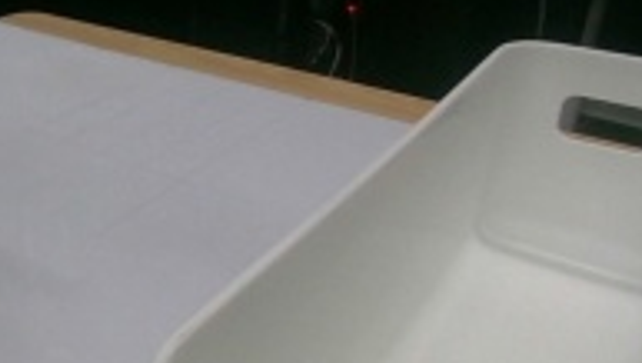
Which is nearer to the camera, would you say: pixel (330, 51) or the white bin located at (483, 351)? the white bin located at (483, 351)
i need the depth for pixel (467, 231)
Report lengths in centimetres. 34.8 centimetres
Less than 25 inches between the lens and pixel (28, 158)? yes
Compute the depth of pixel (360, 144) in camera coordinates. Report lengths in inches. 18.2 inches
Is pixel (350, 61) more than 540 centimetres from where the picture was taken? no
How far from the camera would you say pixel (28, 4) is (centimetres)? 161.0 centimetres
